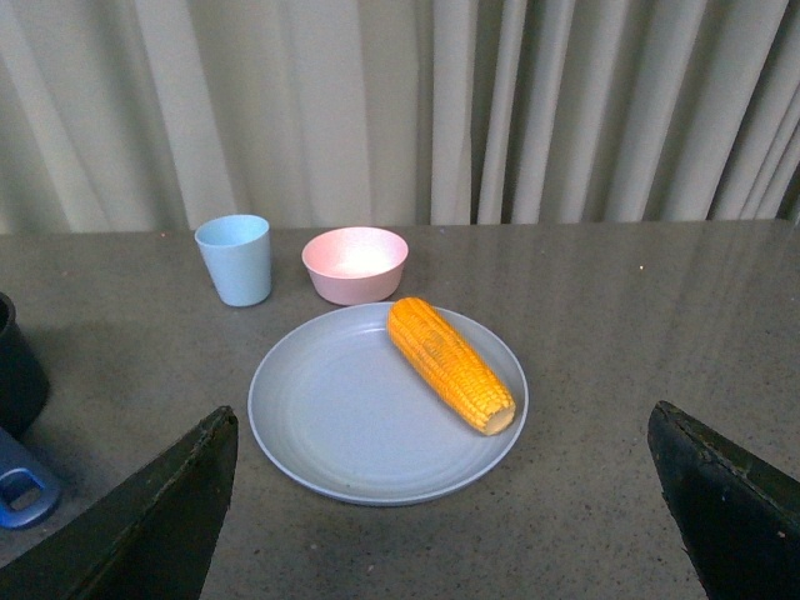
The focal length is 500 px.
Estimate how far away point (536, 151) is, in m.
0.671
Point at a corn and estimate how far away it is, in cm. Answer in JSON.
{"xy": [438, 350], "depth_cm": 41.8}
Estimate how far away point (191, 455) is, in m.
0.081
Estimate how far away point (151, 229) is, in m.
0.745
